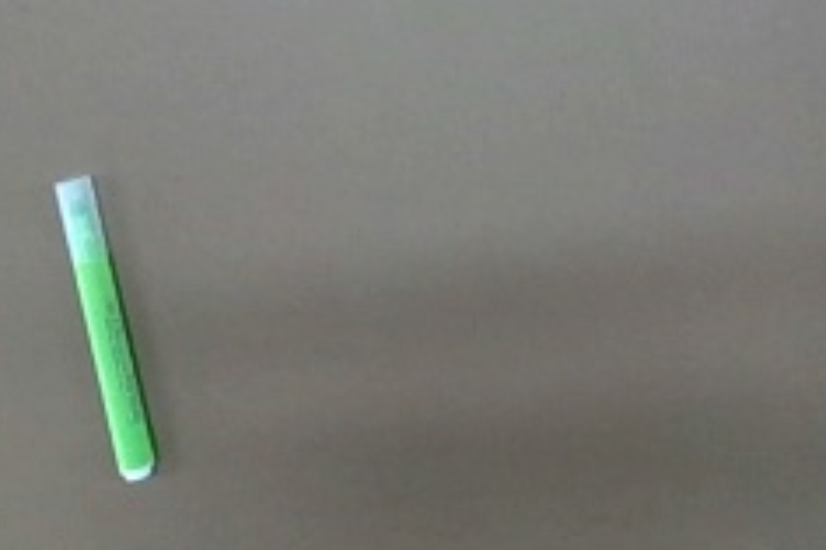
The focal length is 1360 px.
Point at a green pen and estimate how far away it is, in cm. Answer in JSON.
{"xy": [103, 324], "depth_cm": 57.4}
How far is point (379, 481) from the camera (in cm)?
58.0
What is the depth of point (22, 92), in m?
0.577
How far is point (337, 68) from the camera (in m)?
0.570
